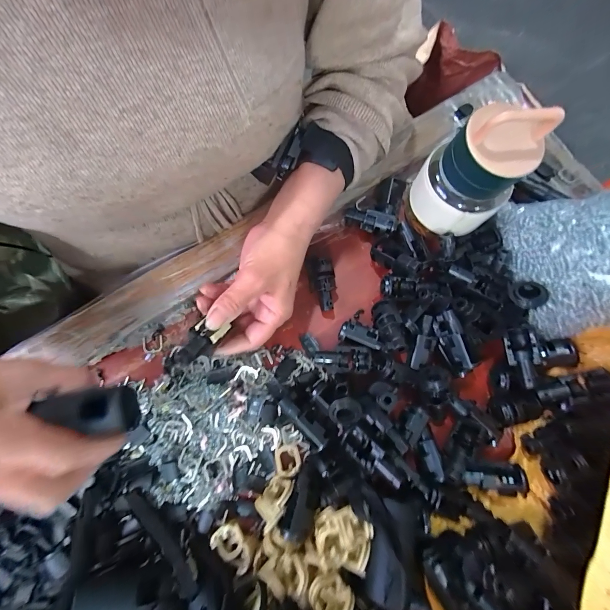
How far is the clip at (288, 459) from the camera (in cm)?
26.6
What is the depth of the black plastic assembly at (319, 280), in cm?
30.1
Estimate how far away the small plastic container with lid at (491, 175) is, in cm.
25.3
